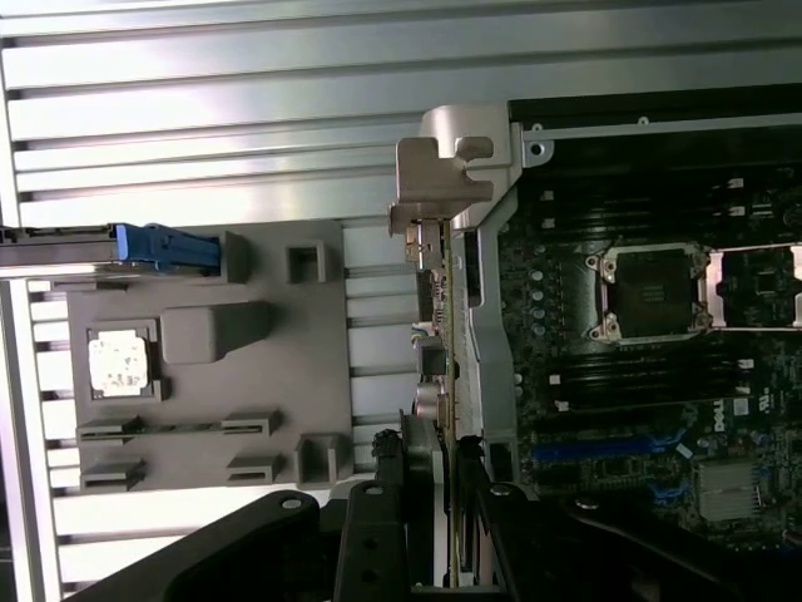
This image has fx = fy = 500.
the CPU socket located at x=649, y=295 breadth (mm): 82
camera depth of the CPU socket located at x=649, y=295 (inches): 14.9
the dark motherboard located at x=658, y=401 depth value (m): 0.381
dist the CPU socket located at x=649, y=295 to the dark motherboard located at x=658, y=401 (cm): 8.3
